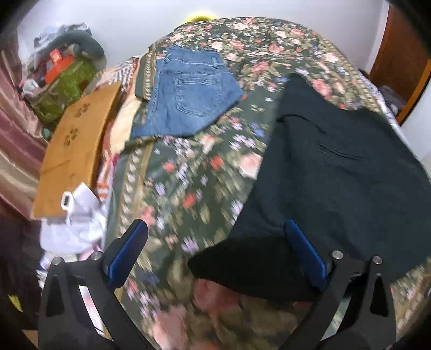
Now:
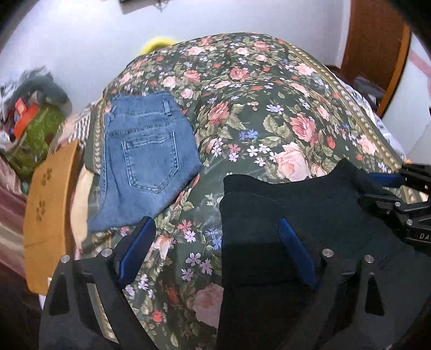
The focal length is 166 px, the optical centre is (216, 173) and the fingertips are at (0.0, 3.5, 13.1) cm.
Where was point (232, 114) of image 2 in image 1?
[272, 66]
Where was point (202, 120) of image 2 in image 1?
[246, 72]
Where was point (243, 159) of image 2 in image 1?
[278, 91]
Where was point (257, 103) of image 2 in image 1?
[290, 65]
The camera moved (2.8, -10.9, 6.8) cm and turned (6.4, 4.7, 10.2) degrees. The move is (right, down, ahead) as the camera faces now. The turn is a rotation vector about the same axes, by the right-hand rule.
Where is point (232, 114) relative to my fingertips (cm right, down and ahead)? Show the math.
Same point in image 1: (272, 66)
Lens distortion: too large to triangulate
Estimated depth ≈ 22.5 cm
Right of the camera ≈ 2.2 cm
Down from the camera ≈ -8.4 cm
Offset = (right, down, depth) - fingertips = (2.2, -8.4, 22.5) - (0.0, 3.5, 13.1) = (2.2, -11.9, 9.4) cm
Would closing now pinch that exact spot? no
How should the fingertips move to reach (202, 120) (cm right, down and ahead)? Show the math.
Same point in image 1: (246, 72)
Lens distortion: too large to triangulate
Estimated depth ≈ 29.4 cm
Right of the camera ≈ -2.6 cm
Down from the camera ≈ -9.8 cm
Offset = (right, down, depth) - fingertips = (-2.6, -9.8, 29.4) - (0.0, 3.5, 13.1) = (-2.6, -13.3, 16.3) cm
Would closing now pinch that exact spot? no
